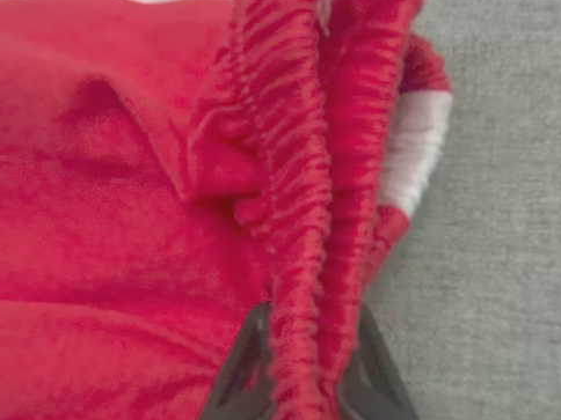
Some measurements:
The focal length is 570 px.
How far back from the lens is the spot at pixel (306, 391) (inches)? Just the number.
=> 3.0
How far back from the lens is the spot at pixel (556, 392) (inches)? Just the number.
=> 3.5
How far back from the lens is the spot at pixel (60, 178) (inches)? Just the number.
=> 4.7
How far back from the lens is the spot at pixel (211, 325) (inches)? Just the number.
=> 4.1
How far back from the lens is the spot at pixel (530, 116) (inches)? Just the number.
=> 4.6
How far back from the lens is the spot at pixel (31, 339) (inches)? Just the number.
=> 4.0
